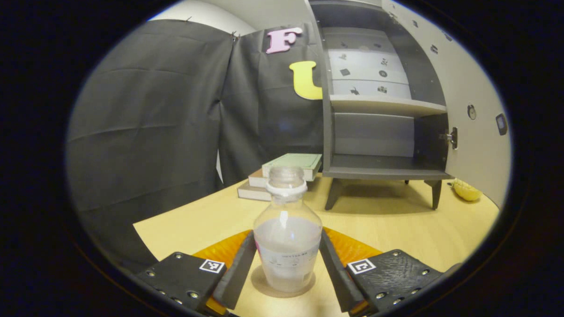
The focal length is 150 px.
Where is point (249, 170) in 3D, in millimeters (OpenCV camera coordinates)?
(-235, 101, 1071)

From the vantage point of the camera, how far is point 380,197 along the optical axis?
45.6 cm

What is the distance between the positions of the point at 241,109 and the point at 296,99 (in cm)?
40.2

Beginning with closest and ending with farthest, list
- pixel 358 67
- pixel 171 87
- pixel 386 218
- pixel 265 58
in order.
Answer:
pixel 386 218 < pixel 358 67 < pixel 171 87 < pixel 265 58

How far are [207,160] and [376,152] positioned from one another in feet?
3.31

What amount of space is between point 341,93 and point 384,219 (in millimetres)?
601

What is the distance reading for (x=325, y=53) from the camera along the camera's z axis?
36.5 cm

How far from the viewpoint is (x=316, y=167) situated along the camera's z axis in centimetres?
55.1

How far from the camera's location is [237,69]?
0.95 meters

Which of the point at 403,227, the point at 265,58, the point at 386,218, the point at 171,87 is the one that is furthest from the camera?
the point at 265,58

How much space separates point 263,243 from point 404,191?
25.37 inches

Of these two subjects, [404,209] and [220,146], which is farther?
[220,146]

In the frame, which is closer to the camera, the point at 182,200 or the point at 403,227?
the point at 403,227

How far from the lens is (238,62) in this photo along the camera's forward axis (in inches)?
37.09

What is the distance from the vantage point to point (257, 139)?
1.02 m

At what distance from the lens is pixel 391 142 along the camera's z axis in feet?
1.71

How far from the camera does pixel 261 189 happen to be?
0.53 meters

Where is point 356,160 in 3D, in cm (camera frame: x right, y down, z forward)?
(27.2, 0.9, 49.7)

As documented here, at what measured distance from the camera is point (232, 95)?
983 mm

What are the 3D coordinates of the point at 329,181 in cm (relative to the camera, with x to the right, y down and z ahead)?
(22.1, 12.4, 67.2)

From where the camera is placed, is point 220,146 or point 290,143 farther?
point 220,146

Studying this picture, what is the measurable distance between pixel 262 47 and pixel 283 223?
1317 mm

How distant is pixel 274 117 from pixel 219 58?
0.80 metres
